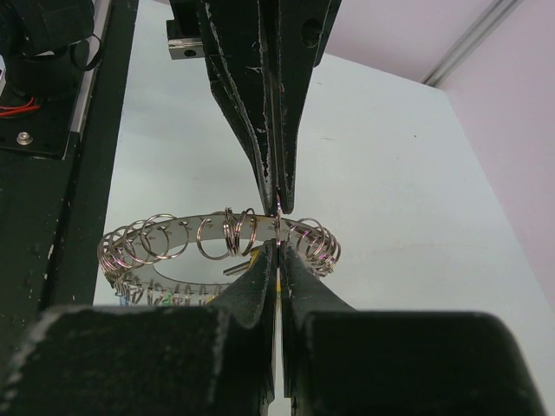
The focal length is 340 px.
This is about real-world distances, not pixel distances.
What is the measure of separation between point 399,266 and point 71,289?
0.409 metres

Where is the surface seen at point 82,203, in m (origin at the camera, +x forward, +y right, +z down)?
(0.363, -0.215, -0.008)

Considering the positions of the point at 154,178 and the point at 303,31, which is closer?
the point at 303,31

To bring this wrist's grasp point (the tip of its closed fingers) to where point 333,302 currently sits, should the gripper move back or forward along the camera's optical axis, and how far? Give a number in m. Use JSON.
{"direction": "back", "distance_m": 0.068}

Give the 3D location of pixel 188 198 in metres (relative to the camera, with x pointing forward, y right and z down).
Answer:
(0.412, -0.113, -0.015)

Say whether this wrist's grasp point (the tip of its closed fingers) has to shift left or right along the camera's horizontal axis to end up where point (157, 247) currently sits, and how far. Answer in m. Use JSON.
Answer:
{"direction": "left", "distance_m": 0.062}

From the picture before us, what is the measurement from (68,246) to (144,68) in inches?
11.36

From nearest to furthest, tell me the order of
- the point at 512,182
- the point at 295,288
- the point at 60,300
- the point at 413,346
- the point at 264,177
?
the point at 413,346 → the point at 295,288 → the point at 264,177 → the point at 60,300 → the point at 512,182

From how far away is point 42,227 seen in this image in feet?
1.084

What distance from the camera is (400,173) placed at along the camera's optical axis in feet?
1.977

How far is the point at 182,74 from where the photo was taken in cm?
51.2

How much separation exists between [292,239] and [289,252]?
57 millimetres

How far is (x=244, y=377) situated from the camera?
54mm

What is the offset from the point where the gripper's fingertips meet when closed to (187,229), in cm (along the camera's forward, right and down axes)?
(2.0, -4.5, -0.7)

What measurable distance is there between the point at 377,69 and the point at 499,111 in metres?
0.280

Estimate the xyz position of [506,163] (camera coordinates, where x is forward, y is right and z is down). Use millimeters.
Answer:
(676, 453, -95)

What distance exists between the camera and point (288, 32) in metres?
0.126

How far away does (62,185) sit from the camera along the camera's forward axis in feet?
1.175

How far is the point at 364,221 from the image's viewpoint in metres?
0.510

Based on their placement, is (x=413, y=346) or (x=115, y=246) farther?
(x=115, y=246)

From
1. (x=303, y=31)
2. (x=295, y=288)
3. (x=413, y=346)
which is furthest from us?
(x=303, y=31)

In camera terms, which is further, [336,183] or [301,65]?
[336,183]

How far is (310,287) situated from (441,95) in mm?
867

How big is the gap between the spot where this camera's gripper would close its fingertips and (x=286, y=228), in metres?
0.030

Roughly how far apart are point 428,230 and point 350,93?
0.304 metres

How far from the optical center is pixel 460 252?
0.561m

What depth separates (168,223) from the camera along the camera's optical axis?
0.168 m
